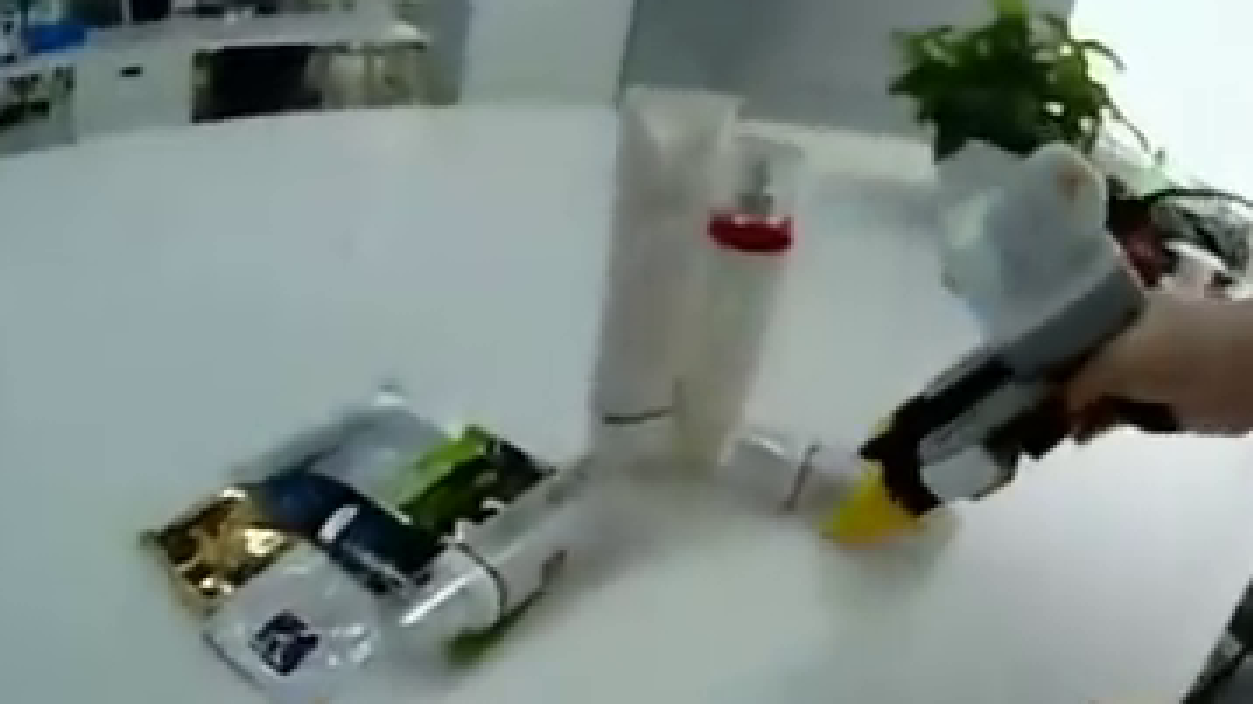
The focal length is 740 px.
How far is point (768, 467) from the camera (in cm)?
38.7
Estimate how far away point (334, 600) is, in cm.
26.1
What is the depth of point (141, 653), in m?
0.214
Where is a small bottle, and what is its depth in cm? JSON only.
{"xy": [750, 222], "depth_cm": 33.7}
